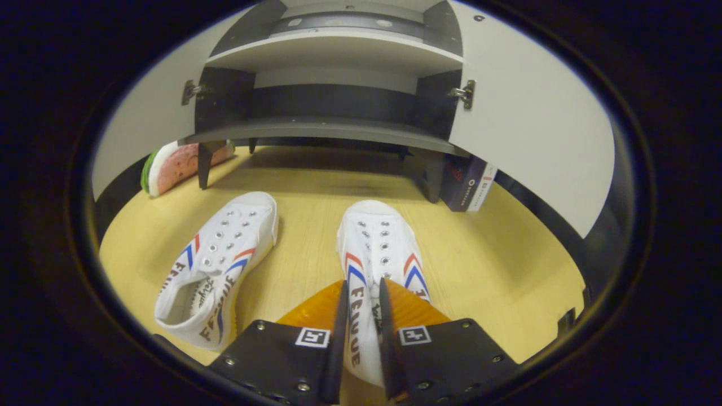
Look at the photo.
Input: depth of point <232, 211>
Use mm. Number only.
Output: 162
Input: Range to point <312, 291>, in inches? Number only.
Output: 6.0
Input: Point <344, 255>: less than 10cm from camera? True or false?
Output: False
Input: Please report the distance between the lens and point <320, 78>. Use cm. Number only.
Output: 37.9
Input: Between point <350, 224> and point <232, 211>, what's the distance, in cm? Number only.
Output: 13.3
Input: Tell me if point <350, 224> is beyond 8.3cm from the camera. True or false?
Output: True
